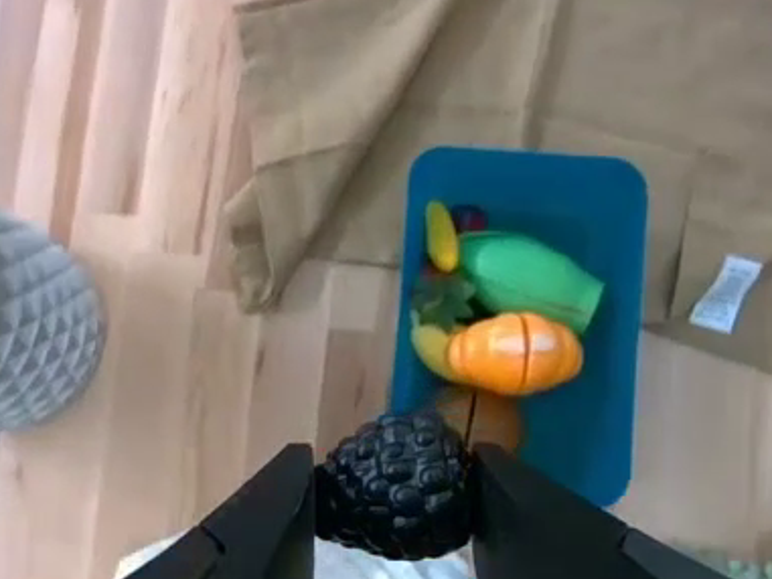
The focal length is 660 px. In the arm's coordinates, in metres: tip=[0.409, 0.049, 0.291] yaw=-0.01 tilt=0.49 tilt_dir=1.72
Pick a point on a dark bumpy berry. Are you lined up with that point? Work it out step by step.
Dark bumpy berry: at (394, 503)
Spot straight below the gripper: (403, 478)
Offset right in the picture ≈ -0.001 m
Offset up in the picture ≈ -0.003 m
Picture right, in the arm's axes = (cos(yaw), sin(yaw)) = (cos(-0.01), sin(-0.01)) = (1.000, -0.010)
Picture up, in the arm's axes = (-sin(yaw), cos(yaw)) = (0.010, 1.000)
Move = offset right × picture right + offset up × picture up = -0.001 × (1.000, -0.010) + (-0.003) × (0.010, 1.000) = (-0.001, -0.003) m
New position = tip + move = (0.409, 0.049) + (-0.001, -0.003) = (0.408, 0.046) m
Length of the move = √((-0.001)² + (-0.003)²) = 0.003 m
Lined up (within 0.02 m)? 0.003 < 0.02, so yes
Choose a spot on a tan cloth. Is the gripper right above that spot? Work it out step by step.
Tan cloth: at (754, 94)
Spot straight below the gripper: (403, 478)
Offset right in the picture ≈ 0.225 m
Offset up in the picture ≈ 0.230 m
Picture right, in the arm's axes = (cos(yaw), sin(yaw)) = (cos(-0.01), sin(-0.01)) = (1.000, -0.010)
Picture up, in the arm's axes = (-sin(yaw), cos(yaw)) = (0.010, 1.000)
Move = offset right × picture right + offset up × picture up = 0.225 × (1.000, -0.010) + 0.230 × (0.010, 1.000) = (0.227, 0.228) m
New position = tip + move = (0.409, 0.049) + (0.227, 0.228) = (0.636, 0.277) m
Length of the move = √(0.227² + 0.228²) = 0.322 m
Lined up (within 0.02 m)? 0.322 ≥ 0.02, so no
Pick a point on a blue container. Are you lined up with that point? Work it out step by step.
Blue container: at (570, 199)
Spot straight below the gripper: (403, 478)
Offset right in the picture ≈ 0.098 m
Offset up in the picture ≈ 0.151 m
Picture right, in the arm's axes = (cos(yaw), sin(yaw)) = (cos(-0.01), sin(-0.01)) = (1.000, -0.010)
Picture up, in the arm's axes = (-sin(yaw), cos(yaw)) = (0.010, 1.000)
Move = offset right × picture right + offset up × picture up = 0.098 × (1.000, -0.010) + 0.151 × (0.010, 1.000) = (0.100, 0.150) m
New position = tip + move = (0.409, 0.049) + (0.100, 0.150) = (0.509, 0.199) m
Length of the move = √(0.100² + 0.150²) = 0.180 m
Lined up (within 0.02 m)? 0.180 ≥ 0.02, so no
